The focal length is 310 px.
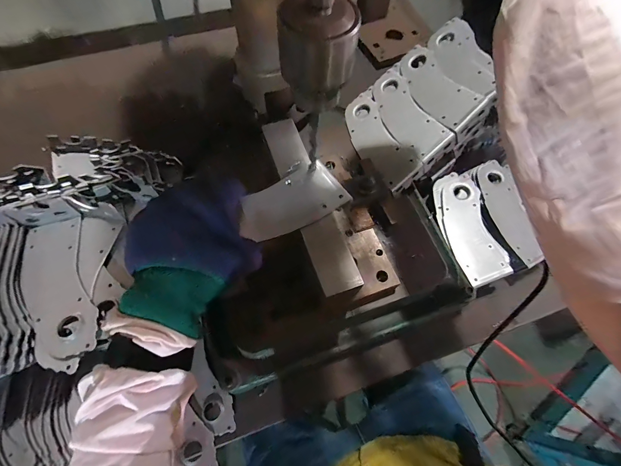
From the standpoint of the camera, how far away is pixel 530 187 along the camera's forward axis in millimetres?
219

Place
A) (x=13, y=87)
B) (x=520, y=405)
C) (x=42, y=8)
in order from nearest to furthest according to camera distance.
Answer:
(x=13, y=87) → (x=42, y=8) → (x=520, y=405)

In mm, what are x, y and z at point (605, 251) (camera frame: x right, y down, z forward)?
(174, 11, 182)

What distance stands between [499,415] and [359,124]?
1.109 m

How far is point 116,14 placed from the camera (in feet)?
3.299

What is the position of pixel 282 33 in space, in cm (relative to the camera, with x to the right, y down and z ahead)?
(-1.7, -12.7, 19.7)

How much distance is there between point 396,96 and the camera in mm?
506

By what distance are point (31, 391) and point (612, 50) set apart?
59.9cm

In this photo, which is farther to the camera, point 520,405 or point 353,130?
point 520,405

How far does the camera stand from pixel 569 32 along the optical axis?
0.192 m

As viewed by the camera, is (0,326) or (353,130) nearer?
(0,326)

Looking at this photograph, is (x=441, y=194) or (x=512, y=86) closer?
(x=512, y=86)

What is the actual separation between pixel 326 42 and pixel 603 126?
0.172 metres

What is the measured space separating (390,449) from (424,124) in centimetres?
47.3

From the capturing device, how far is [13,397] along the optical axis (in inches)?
13.47

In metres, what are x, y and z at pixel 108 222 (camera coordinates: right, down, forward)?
(-0.249, -0.013, 0.383)

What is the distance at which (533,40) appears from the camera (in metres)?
0.205

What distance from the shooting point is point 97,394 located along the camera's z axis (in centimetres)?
21.5

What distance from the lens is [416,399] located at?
0.561 metres

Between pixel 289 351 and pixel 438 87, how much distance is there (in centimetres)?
45.7

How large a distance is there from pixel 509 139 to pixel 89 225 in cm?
44.3

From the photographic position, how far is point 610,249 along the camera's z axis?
18.0 centimetres

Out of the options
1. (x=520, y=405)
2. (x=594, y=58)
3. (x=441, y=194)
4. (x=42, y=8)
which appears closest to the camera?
(x=594, y=58)
